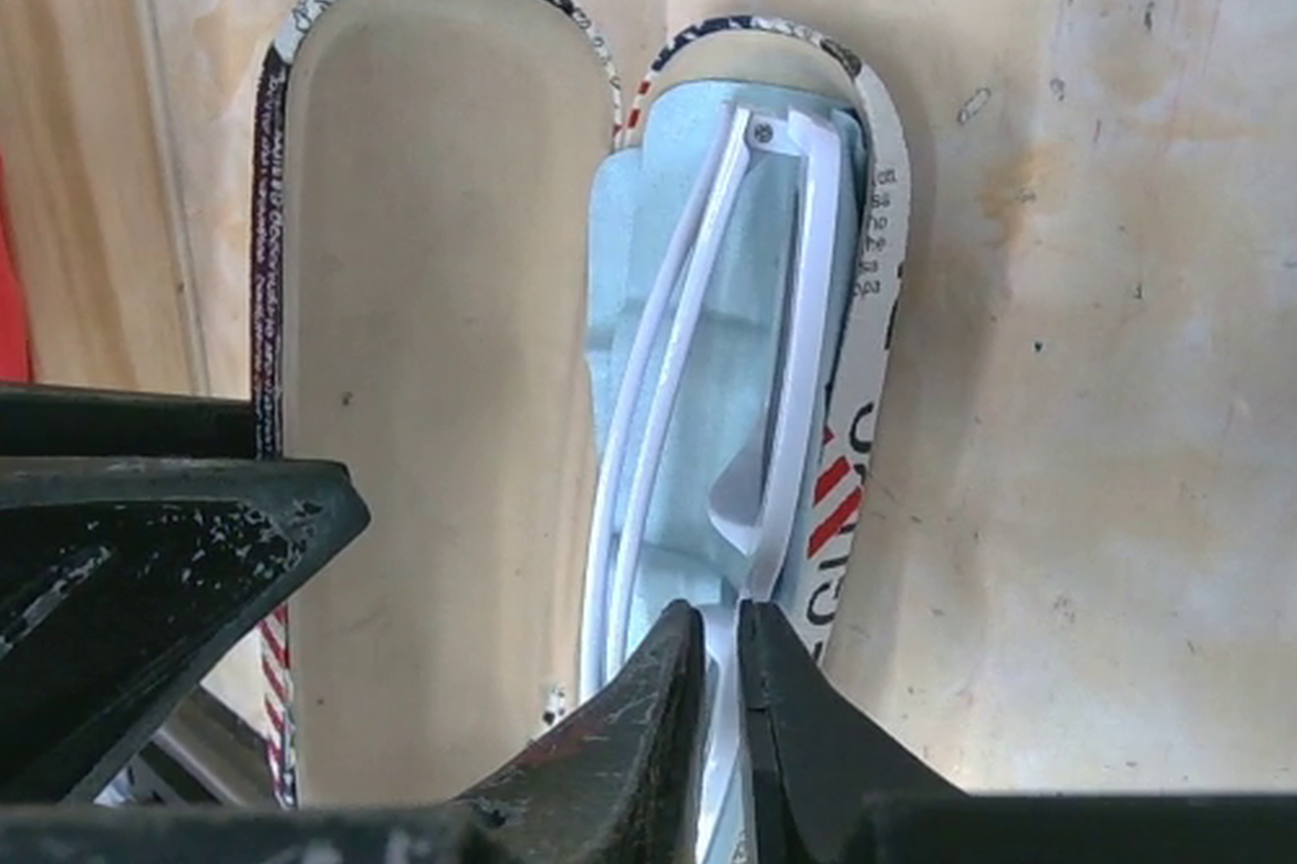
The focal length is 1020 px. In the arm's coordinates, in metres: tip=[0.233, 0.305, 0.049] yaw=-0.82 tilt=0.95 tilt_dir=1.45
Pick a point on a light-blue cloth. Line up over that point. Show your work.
Light-blue cloth: at (686, 564)
Where the gripper would land: (878, 567)
Error right in the picture ≈ -0.007 m
Error up in the picture ≈ 0.007 m
Picture right, in the arm's axes = (cos(yaw), sin(yaw)) = (cos(-0.82), sin(-0.82)) = (0.682, -0.731)
Picture up, in the arm's axes = (-sin(yaw), cos(yaw)) = (0.731, 0.682)
Move = error right × picture right + error up × picture up = -0.007 × (0.682, -0.731) + 0.007 × (0.731, 0.682) = (0.000, 0.010) m
Goal = tip + move = (0.233, 0.305) + (0.000, 0.010) = (0.233, 0.315) m
Distance to move = √(0.000² + 0.010²) = 0.010 m
Lined up before moving (within 0.02 m)? 0.010 < 0.02, so yes
